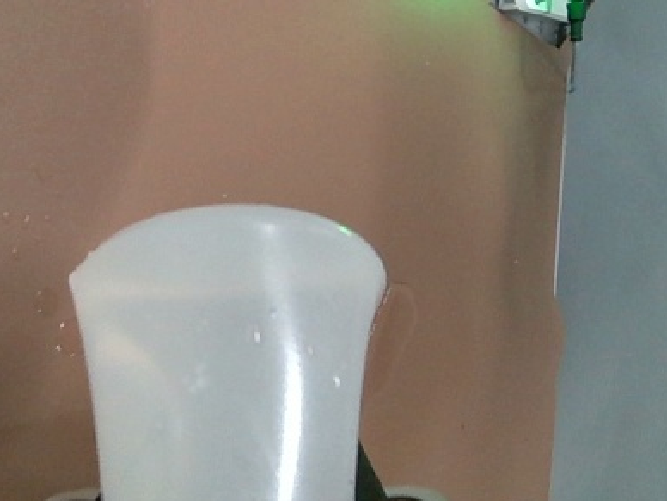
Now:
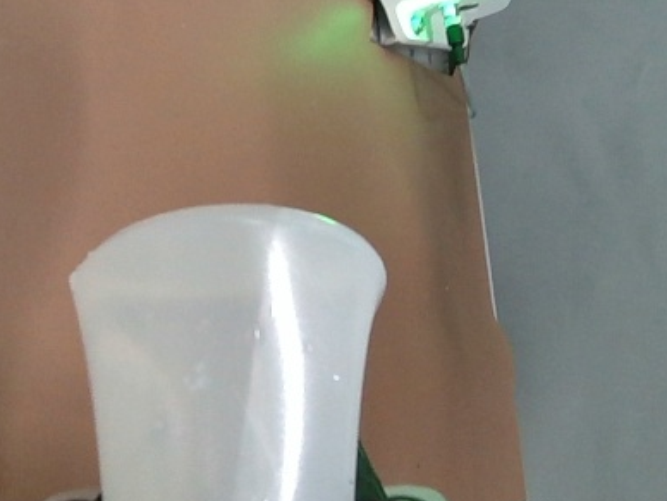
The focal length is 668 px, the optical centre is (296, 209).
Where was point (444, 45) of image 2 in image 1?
[561, 17]
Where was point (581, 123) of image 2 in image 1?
out of view
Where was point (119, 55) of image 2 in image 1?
[252, 1]
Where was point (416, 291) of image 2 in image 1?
[486, 262]
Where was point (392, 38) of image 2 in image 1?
[511, 4]
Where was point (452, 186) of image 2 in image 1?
[538, 161]
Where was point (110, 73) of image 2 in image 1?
[242, 18]
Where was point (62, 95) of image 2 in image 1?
[196, 37]
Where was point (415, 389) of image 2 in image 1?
[467, 356]
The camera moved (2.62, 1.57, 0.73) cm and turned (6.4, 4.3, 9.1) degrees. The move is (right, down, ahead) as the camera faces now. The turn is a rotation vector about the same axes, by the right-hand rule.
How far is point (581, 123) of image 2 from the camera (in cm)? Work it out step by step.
In image 1: out of view, so can't triangulate
Estimated depth ≈ 117.5 cm
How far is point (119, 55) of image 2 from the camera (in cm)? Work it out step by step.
In image 1: (252, 1)
Lens distortion: small
With the camera's turn undone = (252, 1) rotated by (-6.4, -4.3, -9.1) degrees = (177, 92)
Parallax in x = 177 - 119 = 58 px
Pixels from centre = 177 - 296 = -119 px
Depth = (focal length × move right - pixels from centre × move ahead) / parallax = (668 × 2.62 - (-119) × 0.73) / 58 = (1750.16 - (-86.87)) / 58 = 1837.03 / 58 = 31.7 cm
